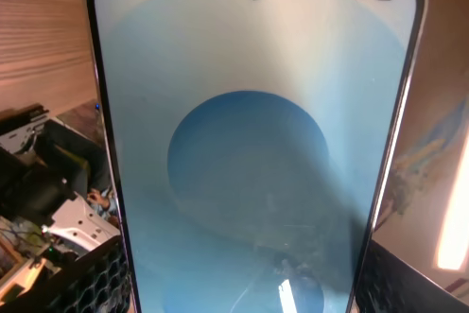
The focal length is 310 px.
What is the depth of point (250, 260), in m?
0.091
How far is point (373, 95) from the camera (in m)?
0.071
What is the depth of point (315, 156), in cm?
7.8
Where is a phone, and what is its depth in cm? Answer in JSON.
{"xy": [255, 61], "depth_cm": 6.9}
